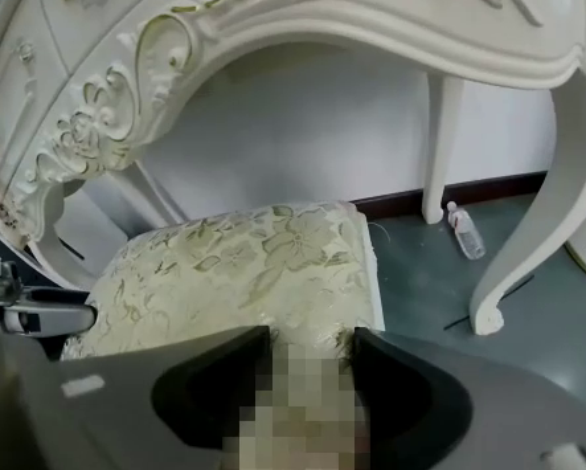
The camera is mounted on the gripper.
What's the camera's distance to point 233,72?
394 mm

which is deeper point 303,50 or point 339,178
point 339,178

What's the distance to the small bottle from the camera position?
502 mm

